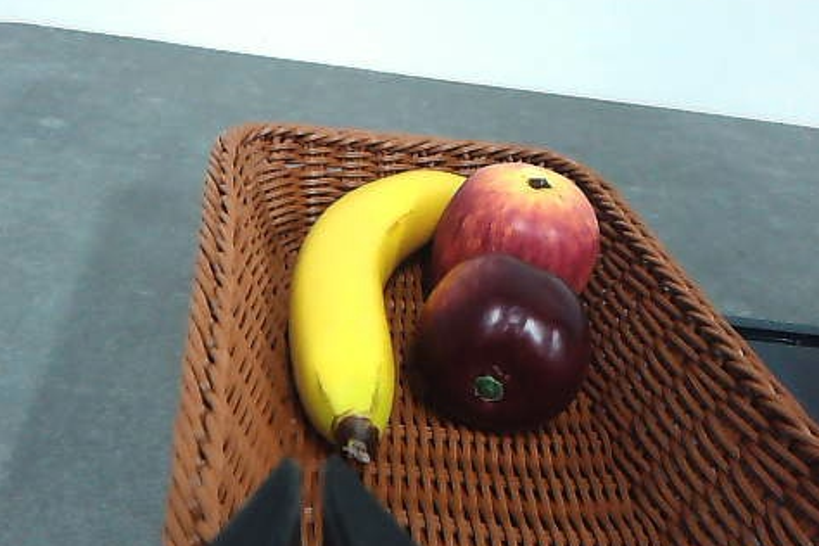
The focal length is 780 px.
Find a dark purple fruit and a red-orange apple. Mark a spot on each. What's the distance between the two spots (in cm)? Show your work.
Dark purple fruit: pixel (503, 334), depth ≈ 27.4 cm
Red-orange apple: pixel (519, 209), depth ≈ 31.9 cm
Offset in the image plane ≈ 5.1 cm
Depth offset = 31.9 - 27.4 = 4.5 cm
Straight-line distance = sqrt(offset in the image plane^2 + depth offset^2) = sqrt(5.1^2 + 4.5^2) = 6.8 cm
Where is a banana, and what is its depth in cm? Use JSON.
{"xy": [339, 334], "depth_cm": 27.5}
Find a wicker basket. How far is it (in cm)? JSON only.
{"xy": [662, 534], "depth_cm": 26.6}
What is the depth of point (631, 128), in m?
0.666
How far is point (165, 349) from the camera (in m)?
0.331
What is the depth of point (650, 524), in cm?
27.1
